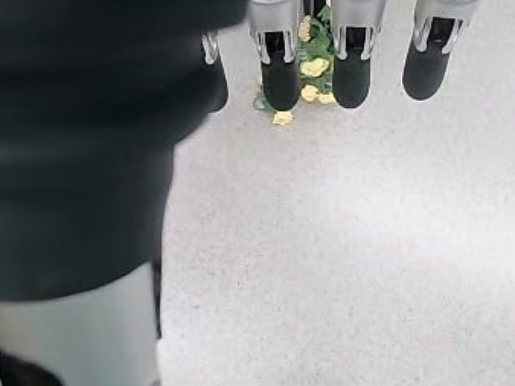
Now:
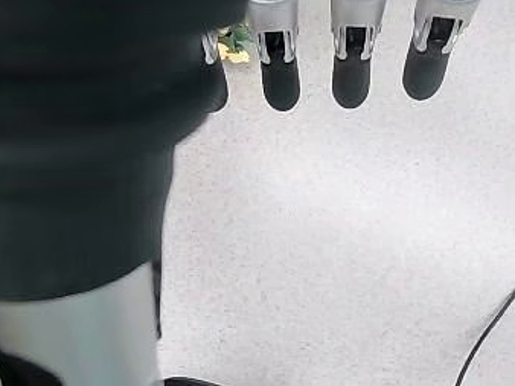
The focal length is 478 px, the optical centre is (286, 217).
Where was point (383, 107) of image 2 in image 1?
[469, 142]
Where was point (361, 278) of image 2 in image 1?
[455, 314]
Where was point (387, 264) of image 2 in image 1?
[481, 300]
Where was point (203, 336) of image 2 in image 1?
[299, 370]
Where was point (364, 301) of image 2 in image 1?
[459, 337]
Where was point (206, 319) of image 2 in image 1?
[302, 353]
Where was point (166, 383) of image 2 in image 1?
out of view
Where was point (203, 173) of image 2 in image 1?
[294, 210]
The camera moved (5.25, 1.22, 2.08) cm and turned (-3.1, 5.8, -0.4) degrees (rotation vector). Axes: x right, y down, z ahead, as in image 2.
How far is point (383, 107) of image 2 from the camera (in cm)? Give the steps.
Match in image 1: (469, 142)
Lens distortion: small
Corrected for the turn = (469, 142) rotated by (3.1, -5.8, 0.4) degrees = (417, 119)
Shift in x = 417 - 383 = 34 px
Pixels from centre = 417 - 286 = 131 px
Depth = (focal length * move right - pixels from centre * move ahead) / shift = (478 * 5.25 - 131 * 2.08) / 34 = (2509.5 - 272.48) / 34 = 2237.02 / 34 = 65.8 cm
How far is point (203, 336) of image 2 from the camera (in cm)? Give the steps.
Match in image 1: (299, 370)
Lens distortion: small
Corrected for the turn = (299, 370) rotated by (3.1, -5.8, 0.4) degrees = (250, 342)
Shift in x = 250 - 203 = 47 px
Pixels from centre = 250 - 286 = -36 px
Depth = (focal length * move right - pixels from centre * move ahead) / shift = (478 * 5.25 - (-36) * 2.08) / 47 = (2509.5 - (-74.88)) / 47 = 2584.38 / 47 = 55.0 cm
